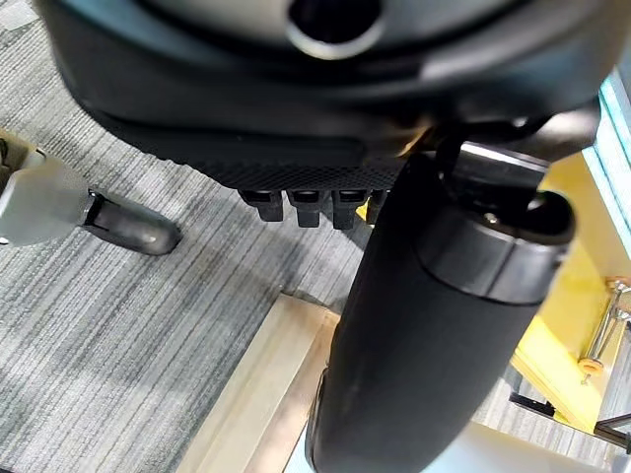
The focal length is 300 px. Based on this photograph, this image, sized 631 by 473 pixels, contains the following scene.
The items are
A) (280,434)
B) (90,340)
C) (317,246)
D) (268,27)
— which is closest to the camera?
(268,27)

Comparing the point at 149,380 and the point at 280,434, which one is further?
the point at 149,380

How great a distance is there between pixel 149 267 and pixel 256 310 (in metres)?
0.18

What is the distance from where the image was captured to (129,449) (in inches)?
17.35

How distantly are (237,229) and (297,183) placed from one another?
0.44m

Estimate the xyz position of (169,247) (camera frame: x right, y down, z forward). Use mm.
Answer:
(-244, -1, 451)

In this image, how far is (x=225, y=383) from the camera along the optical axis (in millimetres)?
493

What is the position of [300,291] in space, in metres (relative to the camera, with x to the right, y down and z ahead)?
(-0.056, 0.080, 0.555)

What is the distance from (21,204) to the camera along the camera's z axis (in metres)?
0.22

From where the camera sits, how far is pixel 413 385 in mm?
65

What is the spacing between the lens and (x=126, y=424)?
44.0cm

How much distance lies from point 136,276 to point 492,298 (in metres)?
0.51

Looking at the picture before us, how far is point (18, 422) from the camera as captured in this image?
39.0 cm

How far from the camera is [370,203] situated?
14.9cm

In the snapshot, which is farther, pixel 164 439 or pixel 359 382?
pixel 164 439

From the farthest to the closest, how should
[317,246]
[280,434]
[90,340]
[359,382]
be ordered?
1. [317,246]
2. [90,340]
3. [280,434]
4. [359,382]

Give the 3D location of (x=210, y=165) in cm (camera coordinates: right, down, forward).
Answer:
(-3.0, -2.1, 7.6)

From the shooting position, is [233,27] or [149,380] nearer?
[233,27]

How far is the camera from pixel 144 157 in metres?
0.45

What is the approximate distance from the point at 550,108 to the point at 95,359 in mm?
564

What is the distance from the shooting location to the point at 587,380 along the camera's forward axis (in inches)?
28.80
